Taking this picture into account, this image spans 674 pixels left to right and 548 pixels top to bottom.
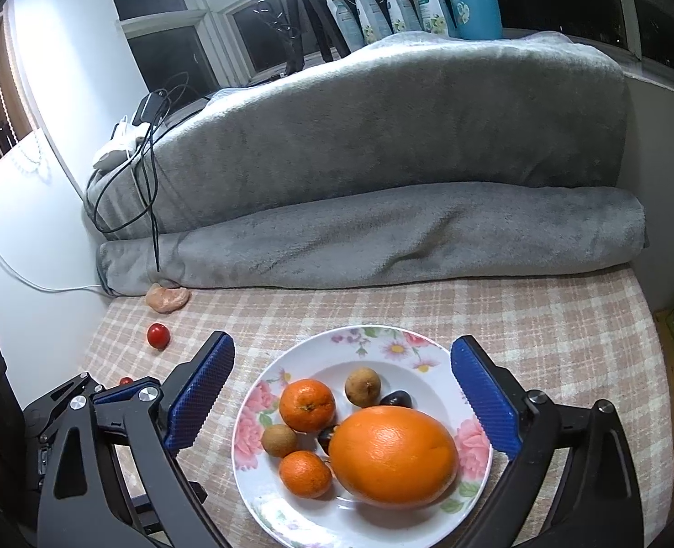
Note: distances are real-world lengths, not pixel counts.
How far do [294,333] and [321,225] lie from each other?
0.360 ft

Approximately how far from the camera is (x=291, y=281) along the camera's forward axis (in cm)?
30.2

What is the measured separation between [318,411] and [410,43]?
33.1 cm

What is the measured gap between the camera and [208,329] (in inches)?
12.26

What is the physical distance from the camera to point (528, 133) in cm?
17.8

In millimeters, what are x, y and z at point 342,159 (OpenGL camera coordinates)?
(5, 106, -247)

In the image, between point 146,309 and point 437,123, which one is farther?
point 146,309

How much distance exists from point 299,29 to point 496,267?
379 mm

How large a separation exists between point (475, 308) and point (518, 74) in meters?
0.20

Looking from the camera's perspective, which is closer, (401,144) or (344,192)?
(401,144)

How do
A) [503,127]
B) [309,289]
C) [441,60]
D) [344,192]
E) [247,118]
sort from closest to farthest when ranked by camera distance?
1. [441,60]
2. [503,127]
3. [247,118]
4. [344,192]
5. [309,289]

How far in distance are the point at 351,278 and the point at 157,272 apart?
0.31 meters

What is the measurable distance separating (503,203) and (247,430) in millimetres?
279

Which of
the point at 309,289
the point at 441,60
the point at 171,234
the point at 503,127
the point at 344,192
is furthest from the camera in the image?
the point at 171,234

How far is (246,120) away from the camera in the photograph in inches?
9.09

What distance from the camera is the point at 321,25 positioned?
0.28 meters

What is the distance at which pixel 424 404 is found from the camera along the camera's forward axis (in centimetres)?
17.6

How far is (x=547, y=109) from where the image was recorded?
6.06 inches

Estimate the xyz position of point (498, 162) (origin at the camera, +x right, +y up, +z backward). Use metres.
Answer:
(0.146, 0.099, -0.209)

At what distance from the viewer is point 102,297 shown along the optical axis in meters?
0.44

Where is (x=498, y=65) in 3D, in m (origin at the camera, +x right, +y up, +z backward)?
(0.125, 0.158, -0.145)

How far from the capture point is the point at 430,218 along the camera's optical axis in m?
0.23
